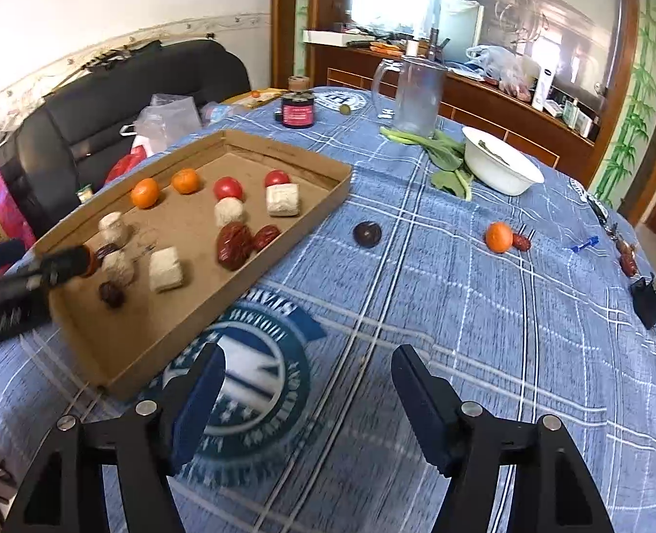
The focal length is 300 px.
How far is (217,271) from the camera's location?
24.0cm

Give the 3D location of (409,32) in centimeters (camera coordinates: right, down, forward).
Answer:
(36.5, -98.0, 93.4)

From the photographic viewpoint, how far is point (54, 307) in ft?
0.504

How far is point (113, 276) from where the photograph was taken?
202 mm

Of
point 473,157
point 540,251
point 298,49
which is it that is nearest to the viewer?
point 540,251

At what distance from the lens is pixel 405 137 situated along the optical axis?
0.458 meters

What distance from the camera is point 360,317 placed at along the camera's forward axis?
0.228 m

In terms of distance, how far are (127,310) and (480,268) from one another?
0.330 meters

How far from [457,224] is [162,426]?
1.111ft

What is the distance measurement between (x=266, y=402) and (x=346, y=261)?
0.142 m

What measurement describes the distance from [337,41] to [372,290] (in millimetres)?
1126

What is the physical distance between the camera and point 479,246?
30.4 cm

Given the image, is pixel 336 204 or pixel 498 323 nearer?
pixel 498 323

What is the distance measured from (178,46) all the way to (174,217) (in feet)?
3.836

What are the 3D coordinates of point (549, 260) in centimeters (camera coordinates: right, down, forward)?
(28.5, -0.9, 30.5)

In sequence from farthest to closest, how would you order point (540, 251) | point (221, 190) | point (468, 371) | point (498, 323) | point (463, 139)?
point (463, 139)
point (540, 251)
point (221, 190)
point (498, 323)
point (468, 371)

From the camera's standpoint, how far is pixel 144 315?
7.94 inches

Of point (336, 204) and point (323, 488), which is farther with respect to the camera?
point (336, 204)

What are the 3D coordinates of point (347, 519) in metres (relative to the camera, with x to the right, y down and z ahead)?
(0.014, 0.144, 0.124)

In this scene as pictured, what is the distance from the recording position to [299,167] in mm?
343

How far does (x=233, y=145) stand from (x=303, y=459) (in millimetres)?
385

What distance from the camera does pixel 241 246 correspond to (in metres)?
0.241
